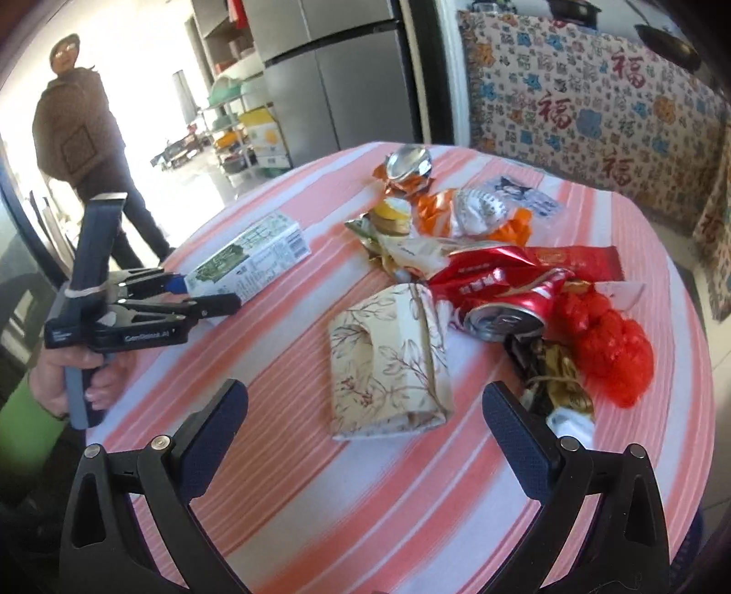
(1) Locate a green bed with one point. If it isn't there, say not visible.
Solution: not visible
(2) Find a crushed red can. Give the pixel, then the depth in m. If it isn't there, say not visible.
Solution: column 516, row 311, 0.13 m
(3) i need the depth for the spot at pixel column 358, row 522
I need it in m. A rough figure will do.
Solution: approximately 0.12 m
(4) Need to know the nearer one: the spot at pixel column 301, row 188 or the spot at pixel column 394, row 242.
Solution: the spot at pixel column 394, row 242
